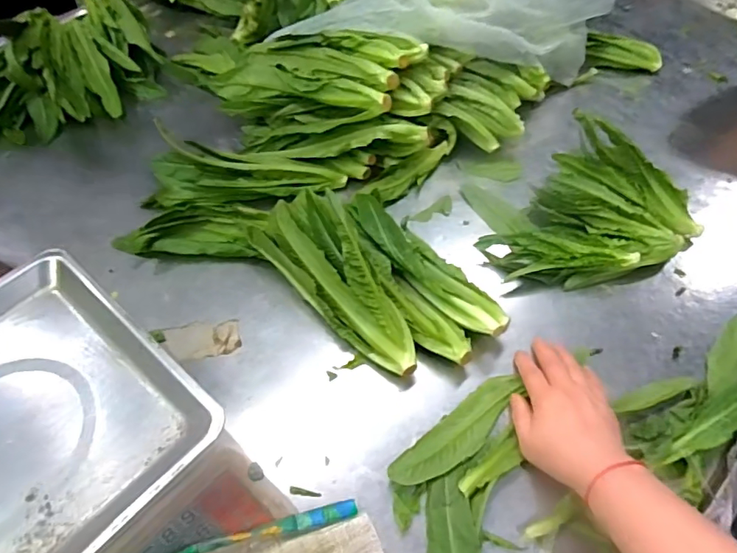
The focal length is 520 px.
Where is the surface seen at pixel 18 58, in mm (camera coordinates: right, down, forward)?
(-461, -287, 703)

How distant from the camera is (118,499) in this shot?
1.212ft

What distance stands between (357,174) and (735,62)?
67.1cm

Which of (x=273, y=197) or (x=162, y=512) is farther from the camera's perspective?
(x=273, y=197)

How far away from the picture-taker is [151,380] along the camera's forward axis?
1.346ft

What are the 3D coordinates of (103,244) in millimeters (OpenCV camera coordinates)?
(-317, -38, 632)

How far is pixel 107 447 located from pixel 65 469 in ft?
0.109

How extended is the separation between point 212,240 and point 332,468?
0.968 ft

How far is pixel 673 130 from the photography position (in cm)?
77.0

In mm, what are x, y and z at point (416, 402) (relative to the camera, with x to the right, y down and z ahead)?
(48, 128, 523)

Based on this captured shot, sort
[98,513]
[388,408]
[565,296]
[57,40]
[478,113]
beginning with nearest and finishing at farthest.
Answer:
[98,513], [388,408], [565,296], [478,113], [57,40]

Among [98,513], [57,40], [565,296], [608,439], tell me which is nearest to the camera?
[98,513]

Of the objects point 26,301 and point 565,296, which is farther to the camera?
point 565,296

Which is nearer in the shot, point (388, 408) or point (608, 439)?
point (608, 439)

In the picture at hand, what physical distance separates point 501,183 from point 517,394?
0.301 metres

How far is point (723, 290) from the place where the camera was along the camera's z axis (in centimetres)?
59.9

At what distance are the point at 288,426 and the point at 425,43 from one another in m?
0.461

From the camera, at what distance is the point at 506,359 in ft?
1.831

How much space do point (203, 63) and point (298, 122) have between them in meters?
0.216

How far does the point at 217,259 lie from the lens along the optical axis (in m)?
0.617

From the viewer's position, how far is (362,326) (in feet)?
1.735

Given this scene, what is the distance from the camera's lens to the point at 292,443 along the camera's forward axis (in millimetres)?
494

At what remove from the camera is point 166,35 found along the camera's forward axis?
2.874 ft
